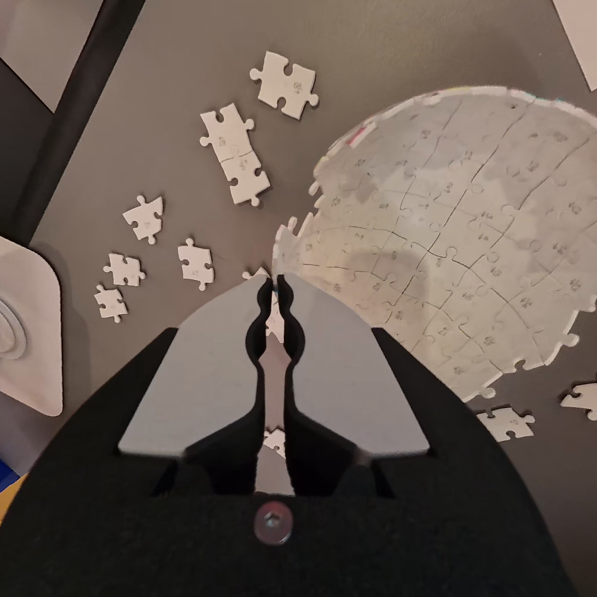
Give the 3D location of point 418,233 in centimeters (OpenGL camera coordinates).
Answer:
(6.9, 3.8, -19.2)

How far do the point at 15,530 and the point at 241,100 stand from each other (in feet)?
0.71

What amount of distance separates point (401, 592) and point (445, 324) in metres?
0.16

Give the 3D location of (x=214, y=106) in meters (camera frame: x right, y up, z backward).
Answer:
(-0.054, 0.121, -0.199)

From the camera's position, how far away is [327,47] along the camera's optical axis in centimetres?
17.5

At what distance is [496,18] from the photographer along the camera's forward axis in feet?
0.52

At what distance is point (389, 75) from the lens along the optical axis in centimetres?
17.4

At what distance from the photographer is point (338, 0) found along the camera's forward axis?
0.546 ft

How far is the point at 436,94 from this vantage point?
0.347 feet

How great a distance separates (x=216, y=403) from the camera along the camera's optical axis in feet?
0.23

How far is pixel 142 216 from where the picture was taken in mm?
239

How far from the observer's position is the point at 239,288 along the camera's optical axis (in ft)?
0.37

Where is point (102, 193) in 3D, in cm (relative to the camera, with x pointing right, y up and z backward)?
(-15.5, 8.3, -24.1)

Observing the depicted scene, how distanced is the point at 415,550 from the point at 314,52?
0.21 m

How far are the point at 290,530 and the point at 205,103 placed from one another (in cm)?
22.7

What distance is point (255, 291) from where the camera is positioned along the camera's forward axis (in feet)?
0.36
